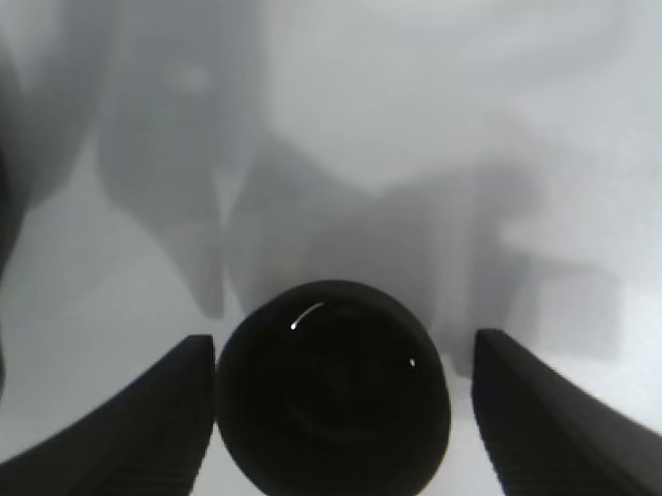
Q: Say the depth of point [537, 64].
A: 10.6 centimetres.
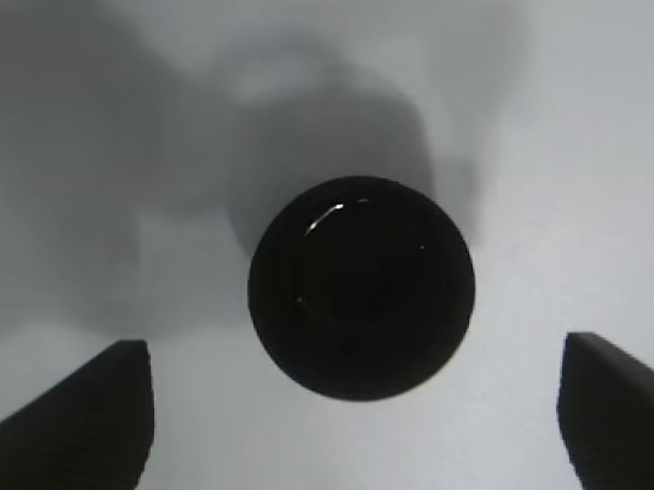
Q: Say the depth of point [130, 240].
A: 15.0 centimetres.
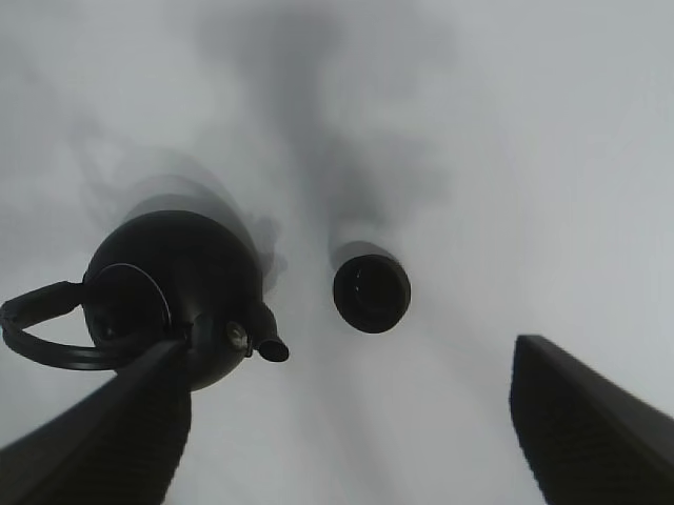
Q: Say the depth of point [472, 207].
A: 32.1 centimetres.
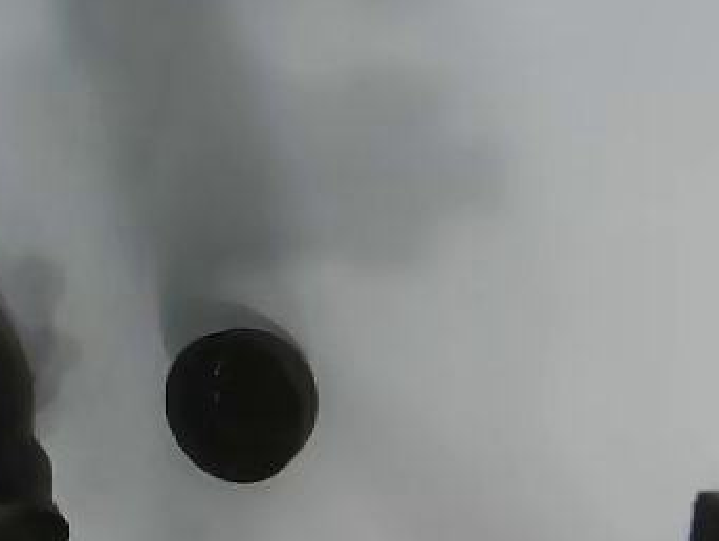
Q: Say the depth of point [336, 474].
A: 35.2 centimetres.
